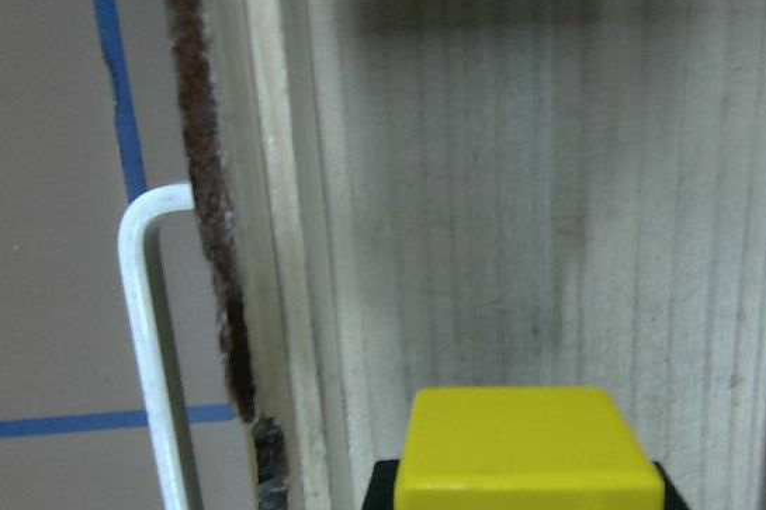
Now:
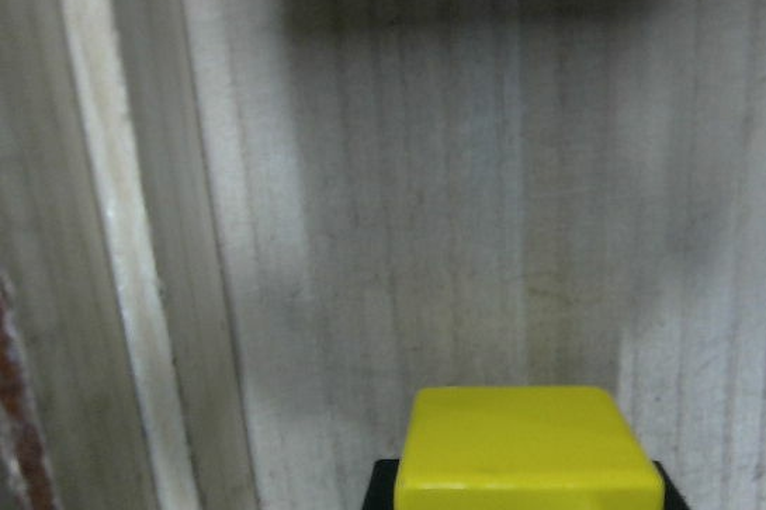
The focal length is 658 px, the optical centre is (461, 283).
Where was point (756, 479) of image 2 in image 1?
[731, 388]
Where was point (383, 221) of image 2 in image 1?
[446, 174]
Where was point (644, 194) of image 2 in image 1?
[645, 156]
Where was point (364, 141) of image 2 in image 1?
[435, 113]
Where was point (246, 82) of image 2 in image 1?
[350, 67]
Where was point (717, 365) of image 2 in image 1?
[701, 293]
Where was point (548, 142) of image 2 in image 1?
[573, 115]
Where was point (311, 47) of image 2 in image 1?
[398, 42]
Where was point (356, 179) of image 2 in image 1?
[427, 141]
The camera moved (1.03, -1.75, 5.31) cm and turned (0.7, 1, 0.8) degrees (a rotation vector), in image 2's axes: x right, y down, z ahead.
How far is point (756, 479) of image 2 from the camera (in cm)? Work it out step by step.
Same point in image 1: (731, 388)
Lens distortion: small
Without the rotation = (731, 388) rotated by (-0.7, -1, -0.8) degrees = (720, 392)
Disparity in y = 392 − 479 = -87 px
Pixels from centre = 392 − 283 = 109 px
Depth = (focal length × move down − pixels from centre × move ahead) ÷ disparity = (658 × (-1.75) − 109 × 5.31) ÷ (-87) = (-1151.5 − 578.79) ÷ (-87) = -1730.29 ÷ (-87) = 19.9 cm
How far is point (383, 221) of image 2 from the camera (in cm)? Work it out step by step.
Same point in image 1: (446, 174)
Lens distortion: small
Without the rotation = (446, 174) rotated by (-0.7, -1, -0.8) degrees = (433, 182)
Disparity in x = 433 − 383 = 50 px
Pixels from centre = 433 − 461 = -28 px
Depth = (focal length × move right − pixels from centre × move ahead) ÷ disparity = (658 × 1.03 − (-28) × 5.31) ÷ 50 = (677.74 − (-148.68)) ÷ 50 = 826.42 ÷ 50 = 16.5 cm
